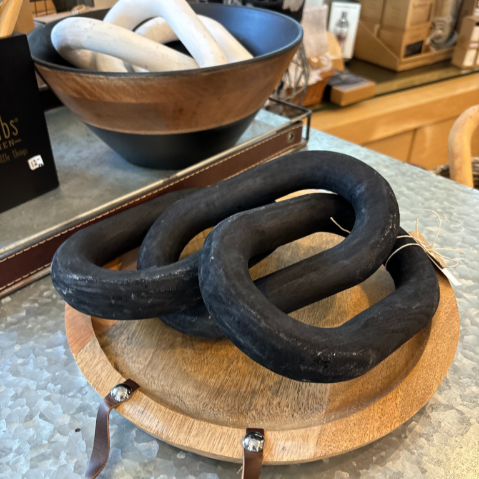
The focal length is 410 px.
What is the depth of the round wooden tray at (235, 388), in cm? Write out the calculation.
Opposite edges: (96, 391), (453, 289)
Physical size ≈ 30.5 cm
Size in pixels = √((453 − 96)² + (391 − 289)²) = 371 px
Depth = focal length × physical size ÷ size in pixels = 410 × 30.5 ÷ 371 = 33.7 cm
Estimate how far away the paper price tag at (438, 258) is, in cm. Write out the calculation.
Opposite edges: (413, 231), (459, 285)
Physical size ≈ 7.5 cm
Size in pixels = √((459 − 413)² + (285 − 231)²) = 71 px
Depth = focal length × physical size ÷ size in pixels = 410 × 7.5 ÷ 71 = 43.3 cm
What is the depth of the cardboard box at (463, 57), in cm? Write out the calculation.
Opposite edges: (451, 57), (478, 57)
Physical size ≈ 10.0 cm
Size in pixels = 478 − 451 = 27 px
Depth = focal length × physical size ÷ size in pixels = 410 × 10.0 ÷ 27 = 151.9 cm
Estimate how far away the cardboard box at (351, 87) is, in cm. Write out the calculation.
Opposite edges: (327, 85), (375, 85)
Physical size ≈ 14.8 cm
Size in pixels = 375 − 327 = 48 px
Depth = focal length × physical size ÷ size in pixels = 410 × 14.8 ÷ 48 = 126.4 cm
